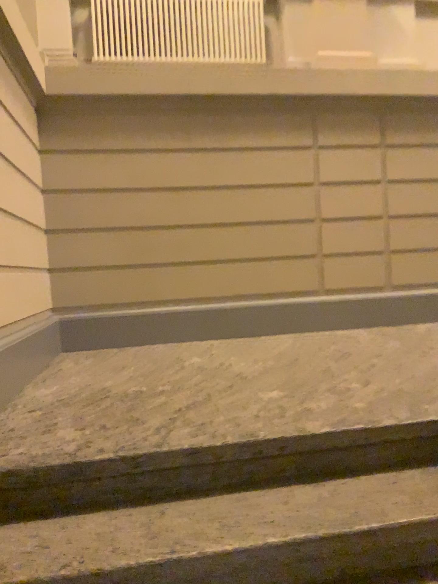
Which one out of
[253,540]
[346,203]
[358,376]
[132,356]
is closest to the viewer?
[253,540]

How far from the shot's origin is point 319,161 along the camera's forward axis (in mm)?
4062

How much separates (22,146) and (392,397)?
2456 mm

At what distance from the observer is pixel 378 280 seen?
4168mm

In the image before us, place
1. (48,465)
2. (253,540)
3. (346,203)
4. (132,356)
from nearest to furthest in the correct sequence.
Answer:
(253,540) < (48,465) < (132,356) < (346,203)

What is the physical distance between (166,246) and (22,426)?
2263 millimetres

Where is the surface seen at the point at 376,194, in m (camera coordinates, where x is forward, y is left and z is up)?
(4.14, -1.35, 0.78)

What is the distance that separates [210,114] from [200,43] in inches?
29.4

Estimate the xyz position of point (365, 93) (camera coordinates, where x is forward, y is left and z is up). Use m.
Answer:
(4.05, -1.22, 1.60)

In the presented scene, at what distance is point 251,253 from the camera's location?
4000 millimetres

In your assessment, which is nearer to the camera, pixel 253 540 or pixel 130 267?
pixel 253 540

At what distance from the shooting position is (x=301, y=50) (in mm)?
4125

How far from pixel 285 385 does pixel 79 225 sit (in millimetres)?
2299

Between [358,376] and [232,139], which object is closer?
[358,376]

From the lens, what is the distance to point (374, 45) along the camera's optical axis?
416 centimetres

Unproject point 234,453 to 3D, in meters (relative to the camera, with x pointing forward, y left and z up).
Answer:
(1.57, -0.05, -0.54)

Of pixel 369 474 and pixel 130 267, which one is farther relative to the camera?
pixel 130 267

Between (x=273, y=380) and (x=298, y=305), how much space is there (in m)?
1.81

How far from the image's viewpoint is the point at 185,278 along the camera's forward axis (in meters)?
3.92

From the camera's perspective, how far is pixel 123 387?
2.32 m

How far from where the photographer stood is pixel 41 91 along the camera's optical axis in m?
3.62

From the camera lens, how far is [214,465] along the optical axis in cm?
157

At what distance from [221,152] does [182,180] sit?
0.39 m
